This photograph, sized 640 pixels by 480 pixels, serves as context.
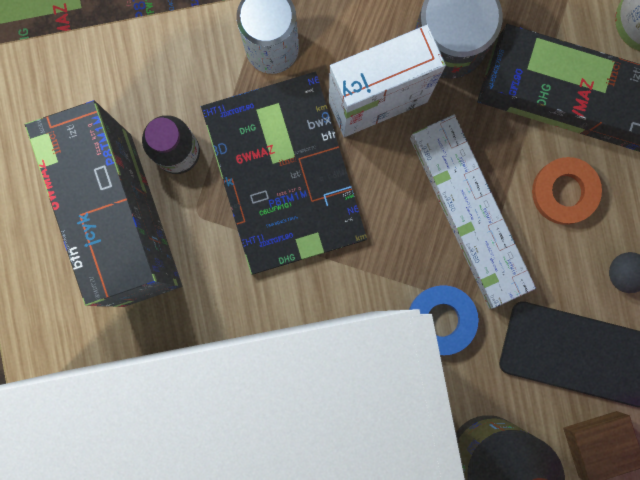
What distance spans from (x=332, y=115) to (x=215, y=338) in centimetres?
24.8

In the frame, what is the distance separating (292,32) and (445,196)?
21.8 cm

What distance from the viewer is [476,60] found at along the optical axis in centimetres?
114.6

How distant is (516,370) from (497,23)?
0.334m

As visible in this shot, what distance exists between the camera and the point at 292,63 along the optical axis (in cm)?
120.8

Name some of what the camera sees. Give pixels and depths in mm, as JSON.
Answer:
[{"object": "book", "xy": [283, 173], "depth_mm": 1192}]

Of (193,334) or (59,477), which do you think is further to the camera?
(193,334)

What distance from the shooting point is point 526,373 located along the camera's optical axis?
1190mm

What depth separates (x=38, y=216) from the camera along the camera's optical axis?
1.208m

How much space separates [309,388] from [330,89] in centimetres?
54.9

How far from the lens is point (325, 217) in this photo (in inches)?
46.82

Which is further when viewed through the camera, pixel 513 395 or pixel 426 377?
pixel 513 395

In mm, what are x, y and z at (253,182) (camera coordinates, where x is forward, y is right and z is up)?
(1191, -65, 56)

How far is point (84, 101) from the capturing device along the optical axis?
1.215 m

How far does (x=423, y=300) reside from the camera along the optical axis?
1183 mm

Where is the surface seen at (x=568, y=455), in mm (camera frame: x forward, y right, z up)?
(1194, 242, -210)

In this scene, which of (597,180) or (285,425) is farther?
(597,180)

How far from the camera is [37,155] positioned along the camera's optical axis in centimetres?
101.1
